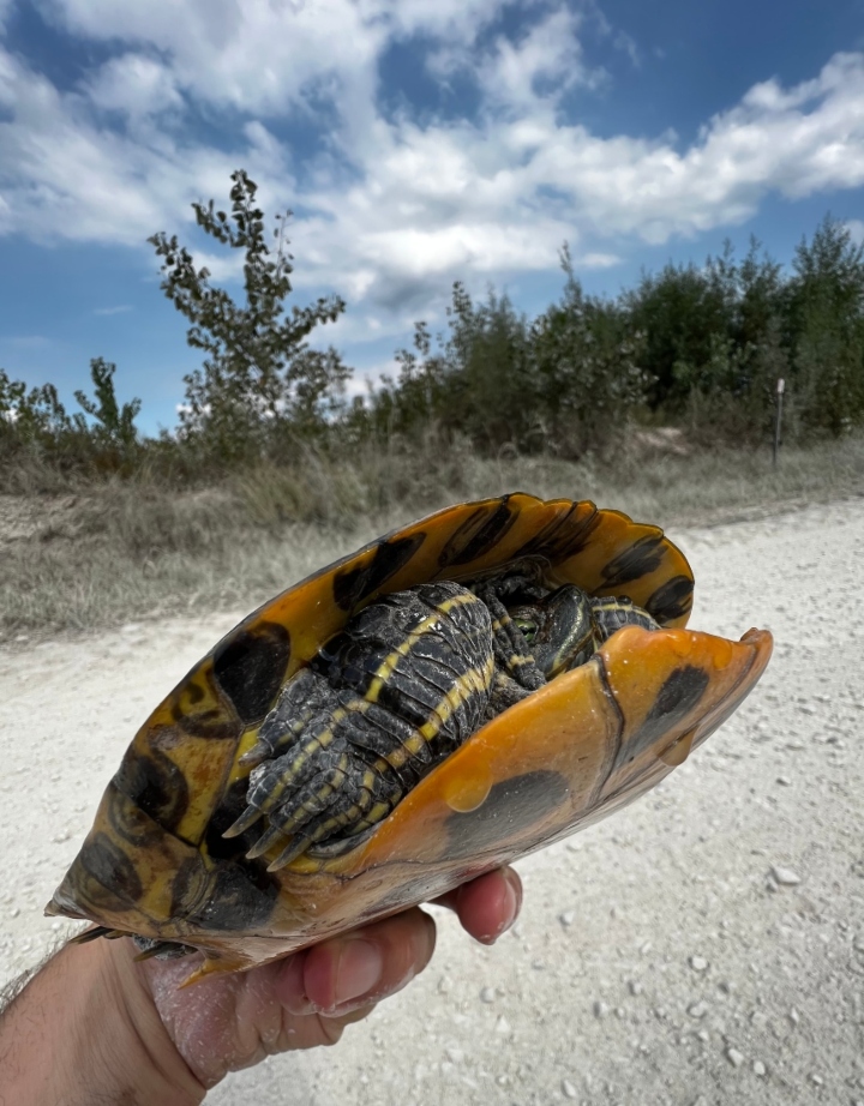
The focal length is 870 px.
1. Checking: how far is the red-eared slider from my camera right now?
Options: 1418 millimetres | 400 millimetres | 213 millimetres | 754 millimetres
213 millimetres
